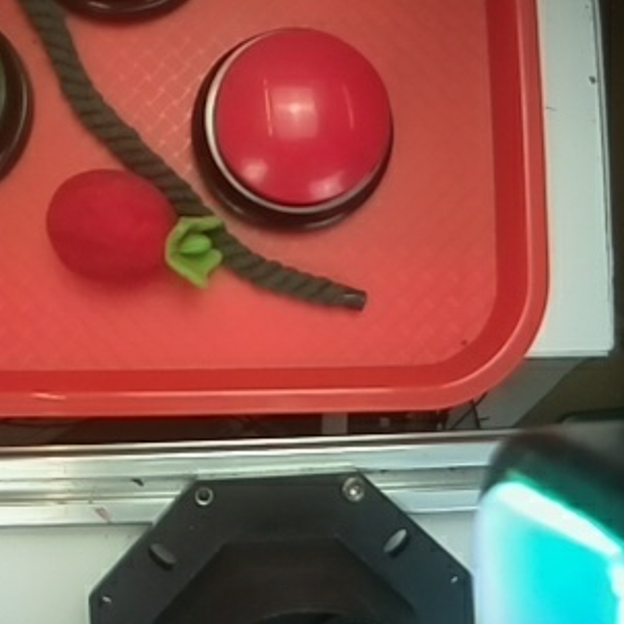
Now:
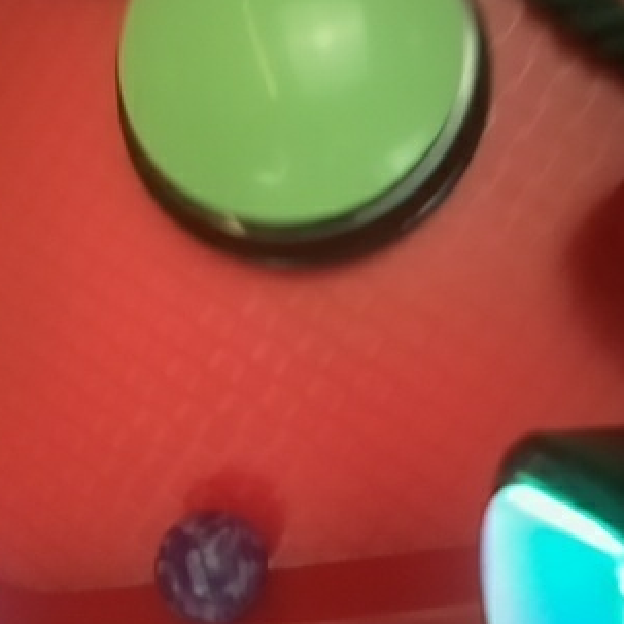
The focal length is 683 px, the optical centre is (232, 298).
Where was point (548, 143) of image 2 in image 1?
[57, 164]
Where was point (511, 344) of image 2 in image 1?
[18, 265]
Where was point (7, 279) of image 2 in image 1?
out of view
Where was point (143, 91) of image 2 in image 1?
out of view
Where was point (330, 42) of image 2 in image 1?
out of view
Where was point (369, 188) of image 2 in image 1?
out of view
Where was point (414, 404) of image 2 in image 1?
out of view
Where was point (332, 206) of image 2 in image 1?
out of view
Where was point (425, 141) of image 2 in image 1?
out of view
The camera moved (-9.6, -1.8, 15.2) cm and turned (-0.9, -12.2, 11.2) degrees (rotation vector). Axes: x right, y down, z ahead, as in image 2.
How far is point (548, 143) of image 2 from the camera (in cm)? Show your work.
Match in image 1: (57, 164)
Lens distortion: too large to triangulate
Depth ~ 15.4 cm
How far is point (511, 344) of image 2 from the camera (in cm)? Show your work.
Match in image 1: (18, 265)
Lens distortion: small
Corrected for the turn = (18, 265) rotated by (0.9, 12.2, -11.2) degrees = (166, 283)
Shift in x = 166 - 511 = -345 px
Pixels from centre = 166 - 232 = -66 px
Depth = (focal length * move right - pixels from centre * move ahead) / shift = (683 * (-9.6) - (-66) * 15.2) / (-345) = (-6556.8 - (-1003.2)) / (-345) = -5553.6 / (-345) = 16.1 cm
